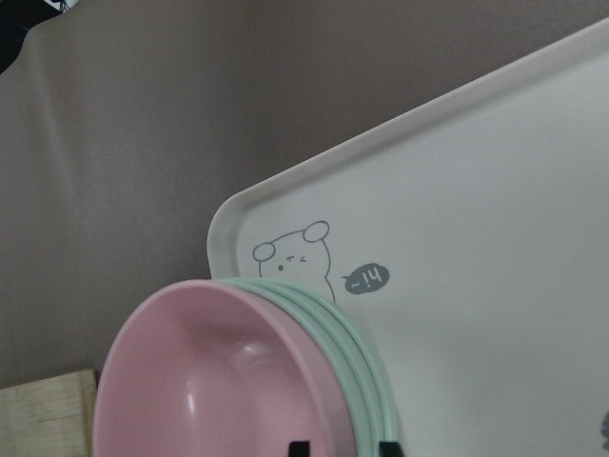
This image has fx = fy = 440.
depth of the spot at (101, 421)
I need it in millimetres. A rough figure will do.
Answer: 209 millimetres.
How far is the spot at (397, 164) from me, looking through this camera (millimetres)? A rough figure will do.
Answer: 257 millimetres.
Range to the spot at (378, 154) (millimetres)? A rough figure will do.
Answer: 264 millimetres.
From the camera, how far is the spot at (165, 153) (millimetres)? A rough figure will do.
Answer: 357 millimetres.
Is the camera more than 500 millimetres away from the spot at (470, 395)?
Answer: No.
